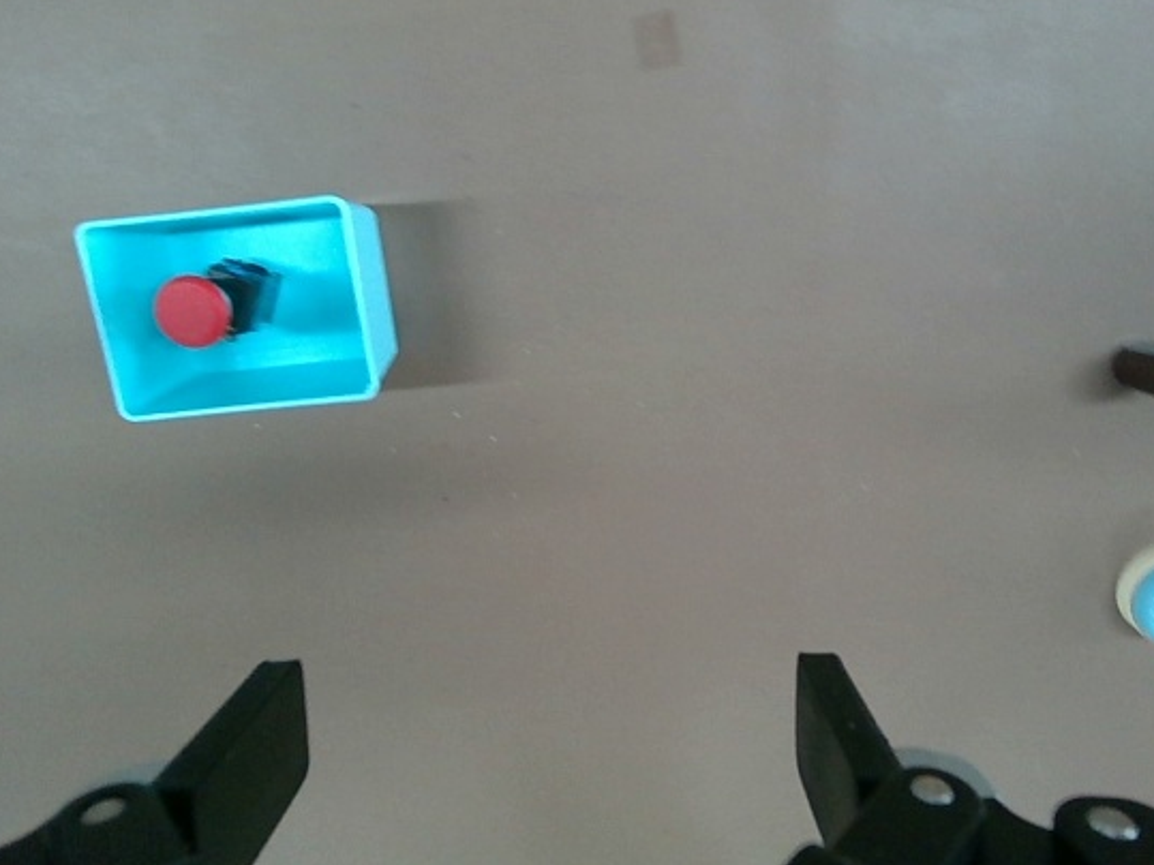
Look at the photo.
Would you mind estimating how wide the red button at pixel (189, 305) is?
[a] 14 cm [b] 7 cm [c] 4 cm
Answer: c
How far are the red button at pixel (189, 305) and the blue bin at pixel (324, 347) from each other?
[a] 3 cm [b] 19 cm [c] 5 cm [d] 10 cm
Answer: d
Between the blue bin and the red button at pixel (189, 305), which is nearer the lens?
[a] the blue bin [b] the red button
Answer: b
